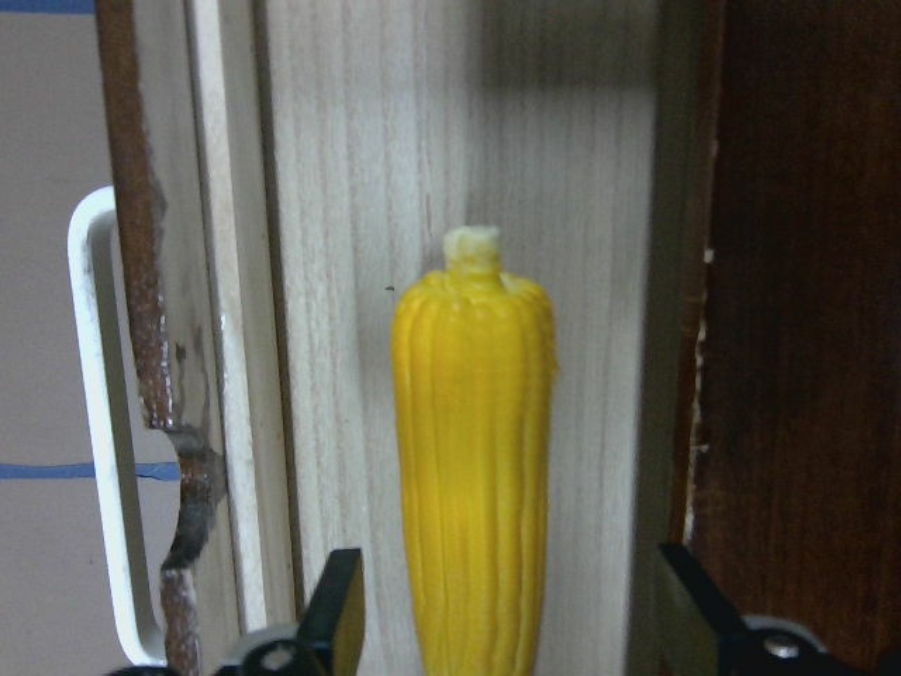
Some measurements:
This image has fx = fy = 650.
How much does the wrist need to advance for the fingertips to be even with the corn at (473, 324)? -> About 4.1cm.
